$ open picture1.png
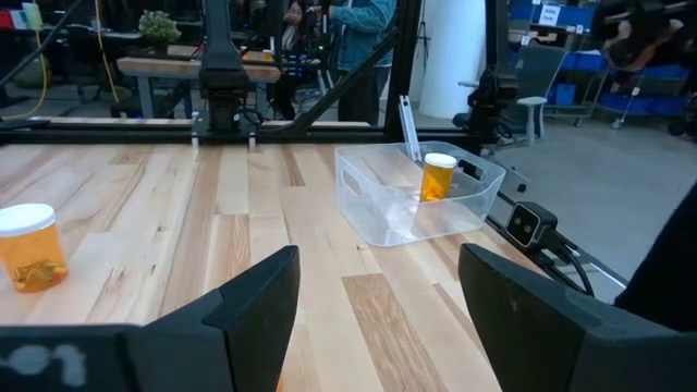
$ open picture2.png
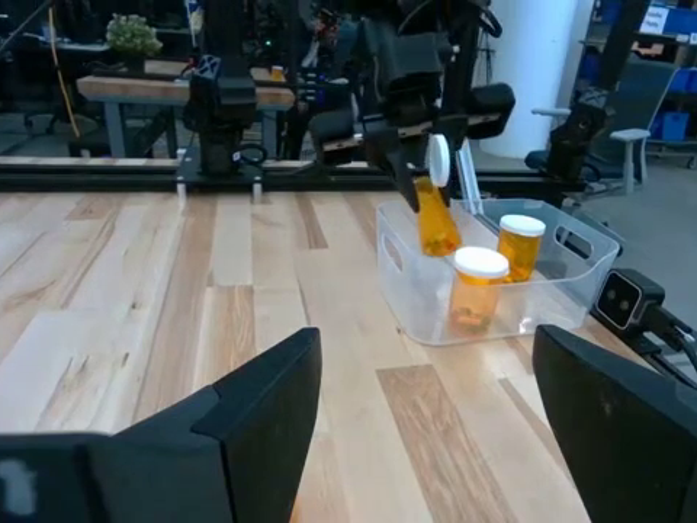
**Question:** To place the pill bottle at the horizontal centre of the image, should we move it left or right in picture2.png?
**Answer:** left

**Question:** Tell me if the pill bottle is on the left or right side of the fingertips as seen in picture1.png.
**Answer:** left

